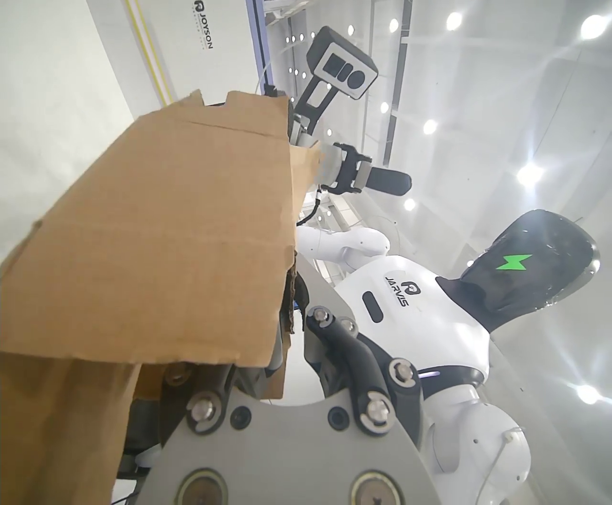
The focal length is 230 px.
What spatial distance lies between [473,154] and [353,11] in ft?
13.146

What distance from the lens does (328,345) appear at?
0.263ft

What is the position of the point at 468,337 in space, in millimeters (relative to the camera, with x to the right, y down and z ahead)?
(312, 143, 391)

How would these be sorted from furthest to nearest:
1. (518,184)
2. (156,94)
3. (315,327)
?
(518,184) > (156,94) > (315,327)

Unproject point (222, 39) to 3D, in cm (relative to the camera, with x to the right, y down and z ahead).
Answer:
(-70.2, -216.4, 214.9)

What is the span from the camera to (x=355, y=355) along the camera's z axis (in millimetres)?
73

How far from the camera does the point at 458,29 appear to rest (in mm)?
3195

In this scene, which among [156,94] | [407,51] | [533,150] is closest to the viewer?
[156,94]

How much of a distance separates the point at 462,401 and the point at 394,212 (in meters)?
5.784

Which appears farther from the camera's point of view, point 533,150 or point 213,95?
point 533,150

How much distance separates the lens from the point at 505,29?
8.801ft

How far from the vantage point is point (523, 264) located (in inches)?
15.94

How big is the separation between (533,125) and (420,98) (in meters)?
2.011

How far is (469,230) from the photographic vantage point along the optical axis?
407.7 centimetres

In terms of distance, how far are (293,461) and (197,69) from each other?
3.169 meters

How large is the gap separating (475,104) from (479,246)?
7.647 feet

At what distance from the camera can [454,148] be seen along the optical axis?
3932mm

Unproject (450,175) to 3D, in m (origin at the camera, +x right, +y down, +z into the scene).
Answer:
(2.942, -1.519, 4.140)

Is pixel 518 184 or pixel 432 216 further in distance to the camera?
pixel 432 216

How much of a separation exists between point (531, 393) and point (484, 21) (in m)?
5.811

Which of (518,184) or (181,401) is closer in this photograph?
(181,401)

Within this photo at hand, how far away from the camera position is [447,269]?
4.561 metres

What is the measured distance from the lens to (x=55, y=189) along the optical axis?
288 mm
